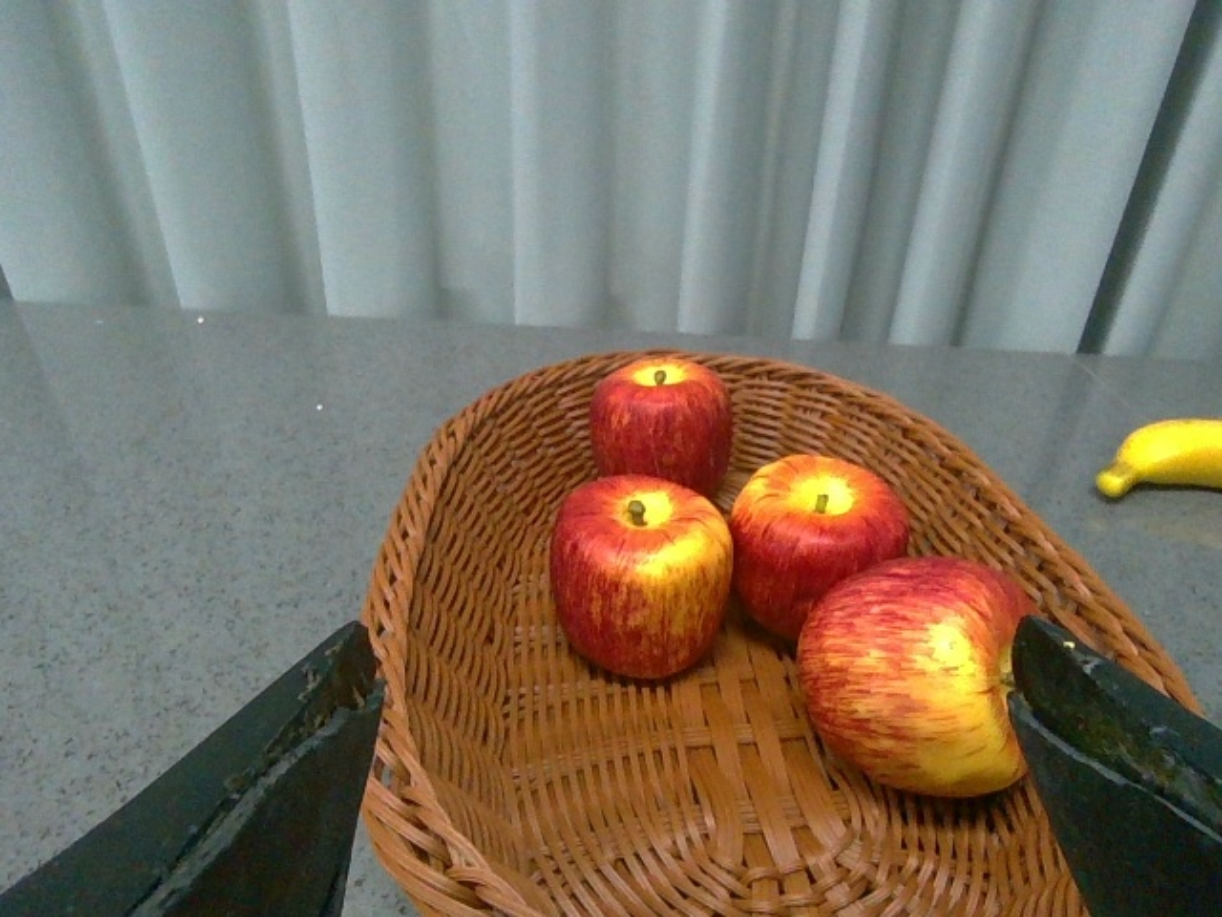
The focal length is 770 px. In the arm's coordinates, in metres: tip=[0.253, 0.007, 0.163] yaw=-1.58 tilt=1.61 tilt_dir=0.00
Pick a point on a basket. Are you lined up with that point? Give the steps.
Basket: at (478, 767)
Where the gripper would land if lowered straight down: below the picture
Offset right in the picture ≈ -0.045 m
Offset up in the picture ≈ 0.083 m
Picture right, in the arm's axes = (cos(yaw), sin(yaw)) = (cos(-1.58), sin(-1.58)) = (-0.009, -1.000)
Picture up, in the arm's axes = (-sin(yaw), cos(yaw)) = (1.000, -0.009)
Move = offset right × picture right + offset up × picture up = -0.045 × (-0.009, -1.000) + 0.083 × (1.000, -0.009) = (0.083, 0.044) m
New position = tip + move = (0.253, 0.007) + (0.083, 0.044) = (0.336, 0.051) m
Distance to move = √(0.083² + 0.044²) = 0.094 m
Lined up (within 0.02 m)? 0.094 ≥ 0.02, so no
